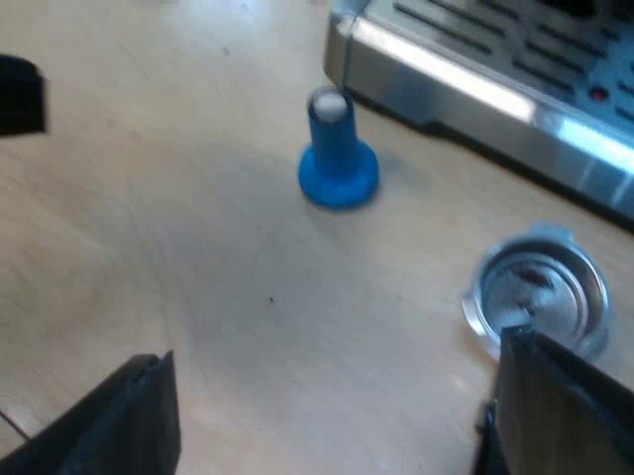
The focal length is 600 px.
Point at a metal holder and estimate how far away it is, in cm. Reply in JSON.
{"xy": [540, 292], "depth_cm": 29.5}
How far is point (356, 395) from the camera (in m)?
0.327
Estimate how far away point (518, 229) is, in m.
0.363
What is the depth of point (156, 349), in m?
0.346
